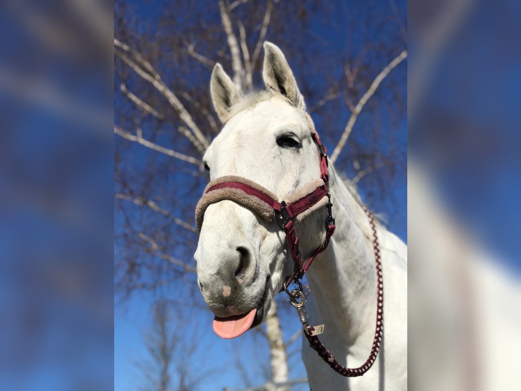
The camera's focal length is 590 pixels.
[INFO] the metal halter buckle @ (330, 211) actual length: 0.08 metres
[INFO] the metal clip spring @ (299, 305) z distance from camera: 1.25 metres
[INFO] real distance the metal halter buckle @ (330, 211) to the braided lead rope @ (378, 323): 0.33 metres
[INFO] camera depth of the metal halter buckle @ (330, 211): 1.34 metres
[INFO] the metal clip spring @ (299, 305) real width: 0.03 metres
